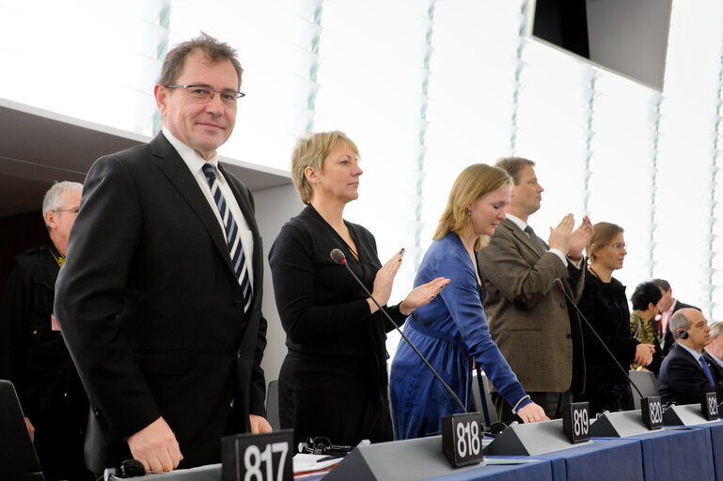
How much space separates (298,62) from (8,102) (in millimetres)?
1973

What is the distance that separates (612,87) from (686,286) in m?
2.16

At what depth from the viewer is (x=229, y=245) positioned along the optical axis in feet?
4.82

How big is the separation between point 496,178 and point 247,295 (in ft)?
3.92

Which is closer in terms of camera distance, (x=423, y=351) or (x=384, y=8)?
(x=423, y=351)

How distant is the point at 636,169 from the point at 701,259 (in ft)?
4.62

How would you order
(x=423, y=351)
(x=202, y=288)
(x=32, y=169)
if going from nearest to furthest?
(x=202, y=288)
(x=423, y=351)
(x=32, y=169)

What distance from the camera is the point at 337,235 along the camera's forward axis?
209 centimetres

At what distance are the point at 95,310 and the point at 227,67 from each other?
58 cm

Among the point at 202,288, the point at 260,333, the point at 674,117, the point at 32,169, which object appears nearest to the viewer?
the point at 202,288

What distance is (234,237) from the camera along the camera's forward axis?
1.49 m

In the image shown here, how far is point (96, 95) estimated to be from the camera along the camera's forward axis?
10.9 ft

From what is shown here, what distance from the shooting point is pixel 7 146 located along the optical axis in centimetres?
275

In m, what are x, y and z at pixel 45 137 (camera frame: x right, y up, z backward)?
(-1.14, 0.37, -2.67)

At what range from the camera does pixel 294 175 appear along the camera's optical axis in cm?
223

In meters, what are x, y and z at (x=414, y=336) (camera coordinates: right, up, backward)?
(0.16, -0.30, -2.28)

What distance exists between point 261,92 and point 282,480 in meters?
3.21

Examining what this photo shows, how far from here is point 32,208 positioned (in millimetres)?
3510

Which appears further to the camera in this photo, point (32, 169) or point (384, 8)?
point (384, 8)

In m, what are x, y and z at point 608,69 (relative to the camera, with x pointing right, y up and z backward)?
(1.97, 1.37, -5.89)

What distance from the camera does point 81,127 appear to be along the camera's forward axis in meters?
2.57

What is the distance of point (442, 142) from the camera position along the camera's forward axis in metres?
4.87

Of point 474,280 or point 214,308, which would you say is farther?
point 474,280
